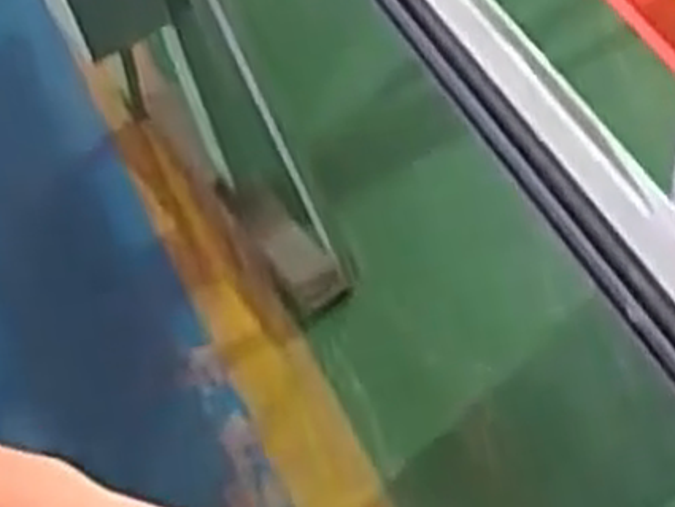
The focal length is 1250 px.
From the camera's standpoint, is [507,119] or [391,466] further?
[391,466]

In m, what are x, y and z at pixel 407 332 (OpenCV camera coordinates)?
(0.119, 0.133, 2.127)

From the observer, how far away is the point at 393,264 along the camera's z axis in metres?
2.147

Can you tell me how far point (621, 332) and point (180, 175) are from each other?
0.825 m

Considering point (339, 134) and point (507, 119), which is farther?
point (339, 134)

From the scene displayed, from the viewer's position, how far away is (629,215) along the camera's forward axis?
28.22 inches

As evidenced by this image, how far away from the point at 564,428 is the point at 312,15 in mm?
843

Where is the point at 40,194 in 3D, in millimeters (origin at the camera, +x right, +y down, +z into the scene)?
(-503, -105, 2273)

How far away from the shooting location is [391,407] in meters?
1.863

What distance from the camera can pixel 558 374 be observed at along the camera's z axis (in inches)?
68.78

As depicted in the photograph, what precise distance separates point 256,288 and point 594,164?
4.185 feet

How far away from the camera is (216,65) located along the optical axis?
5.806 ft

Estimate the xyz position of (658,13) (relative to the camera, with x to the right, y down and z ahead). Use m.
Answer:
(0.346, -0.260, 1.315)

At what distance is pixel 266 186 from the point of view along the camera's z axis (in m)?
1.861

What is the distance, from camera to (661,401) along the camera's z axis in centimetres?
165.6

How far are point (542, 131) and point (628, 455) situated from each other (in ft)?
3.248

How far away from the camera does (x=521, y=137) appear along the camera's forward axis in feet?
2.529

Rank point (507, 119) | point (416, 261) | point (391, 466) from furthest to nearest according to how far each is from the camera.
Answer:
1. point (416, 261)
2. point (391, 466)
3. point (507, 119)

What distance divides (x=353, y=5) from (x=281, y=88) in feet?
0.646

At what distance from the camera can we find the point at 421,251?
2.136m

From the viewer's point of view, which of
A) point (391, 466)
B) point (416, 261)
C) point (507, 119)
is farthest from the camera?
point (416, 261)

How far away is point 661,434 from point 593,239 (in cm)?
99.0

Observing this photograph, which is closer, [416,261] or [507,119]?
[507,119]
